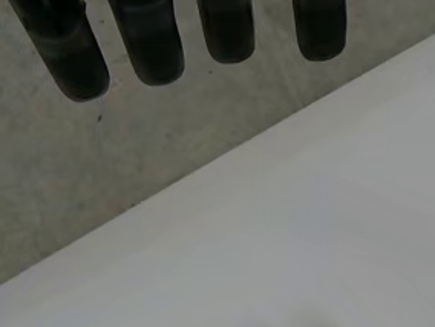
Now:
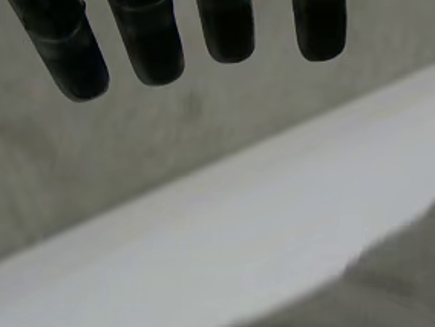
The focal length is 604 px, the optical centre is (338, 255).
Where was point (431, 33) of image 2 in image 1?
out of view
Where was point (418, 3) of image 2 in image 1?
out of view
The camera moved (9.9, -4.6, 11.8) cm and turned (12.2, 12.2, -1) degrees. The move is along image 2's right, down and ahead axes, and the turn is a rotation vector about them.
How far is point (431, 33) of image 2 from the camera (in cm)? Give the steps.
Match in image 1: out of view, so can't triangulate
Estimated depth ~ 91.0 cm
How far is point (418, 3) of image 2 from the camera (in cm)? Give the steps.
Match in image 1: out of view, so can't triangulate
Estimated depth ~ 88.5 cm
